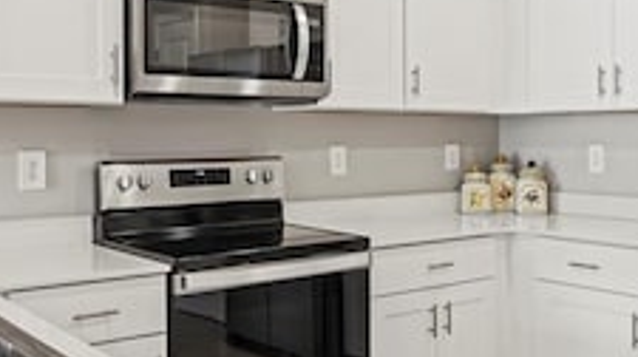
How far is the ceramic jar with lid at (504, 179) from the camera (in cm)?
400.4
